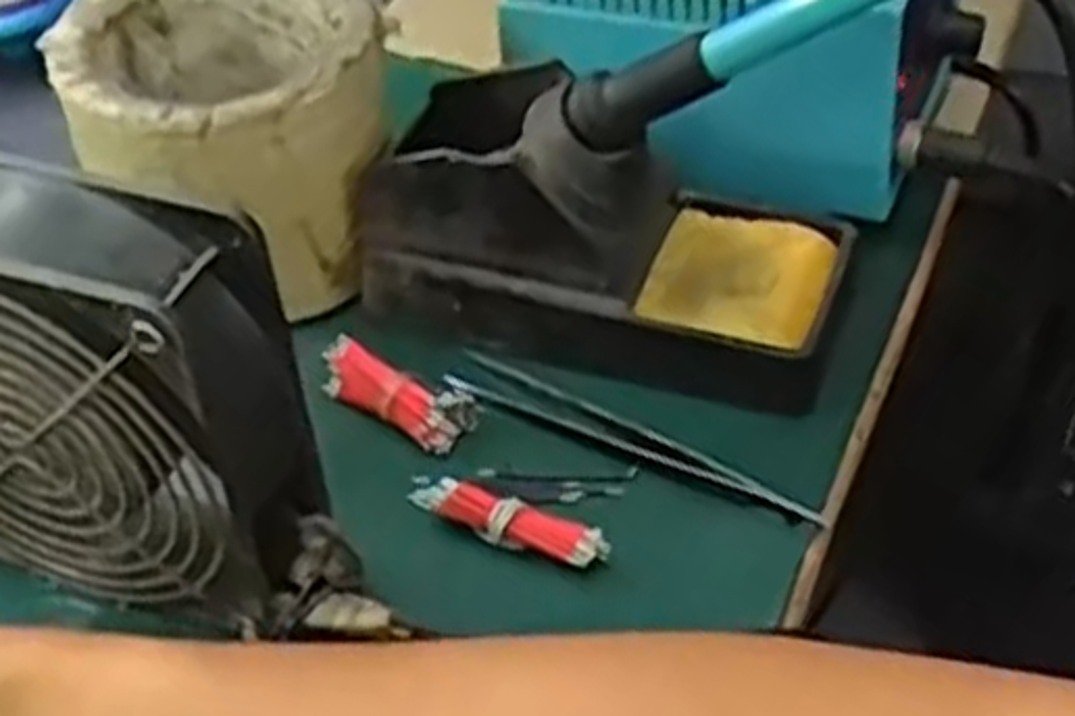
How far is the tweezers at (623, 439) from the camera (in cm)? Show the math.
Edges: (467, 357), (824, 520)
Actual size parallel to the image plane ≈ 11.7 cm
Size in the image = sqrt((824 - 467)^2 + (520 - 357)^2) = 392 px
Focal length ≈ 1490 px
Depth = focal length * actual size / size in the image = 1490 * 11.7 / 392 = 44.5 cm
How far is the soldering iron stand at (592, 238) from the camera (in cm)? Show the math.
Edges: (368, 169), (840, 288)
Actual size parallel to the image plane ≈ 15.3 cm
Size in the image = sqrt((840 - 368)^2 + (288 - 169)^2) = 487 px
Depth = focal length * actual size / size in the image = 1490 * 15.3 / 487 = 46.8 cm
